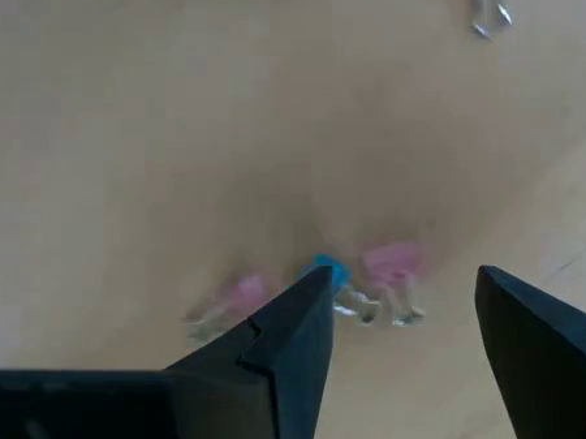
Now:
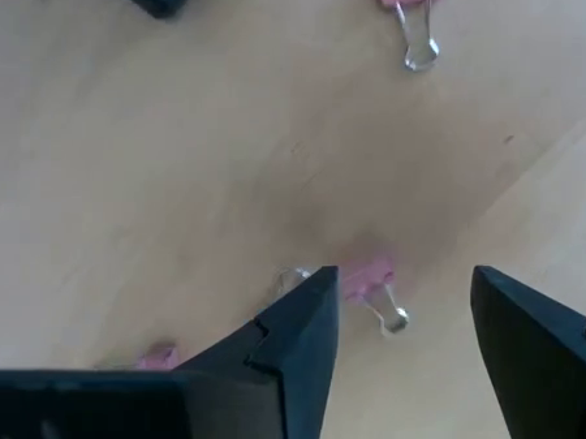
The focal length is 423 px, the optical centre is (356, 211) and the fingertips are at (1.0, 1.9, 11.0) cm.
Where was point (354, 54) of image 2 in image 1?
[429, 20]
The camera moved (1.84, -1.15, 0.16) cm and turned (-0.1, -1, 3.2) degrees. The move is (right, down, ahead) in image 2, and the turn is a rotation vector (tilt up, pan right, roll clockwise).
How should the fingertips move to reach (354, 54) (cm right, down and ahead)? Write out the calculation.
In image 1: (429, 20)
Lens distortion: small
Without the rotation = (429, 20) rotated by (0.1, 1, -3.2) degrees = (426, 15)
Parallax in x = 426 − 354 = 72 px
Pixels from centre = 426 − 356 = 70 px
Depth = (focal length × move right − pixels from centre × move ahead) / parallax = (423 × 1.84 − 70 × 0.16) / 72 = (778.32 − 11.2) / 72 = 767.12 / 72 = 10.7 cm
Right of the camera = (x − centre x) × depth / focal length = (354 − 356) × 10.7 / 423 = -0.1 cm
Down from the camera = (y − centre y) × depth / focal length = (54 − 211) × 10.7 / 423 = -4.0 cm
From the fingertips = (right, down, depth) − fingertips = (-0.1, -4.0, 10.7) − (1.0, 1.9, 11.0) = (-1.1, -5.9, -0.3) cm
Is that point where the fingertips would close? no
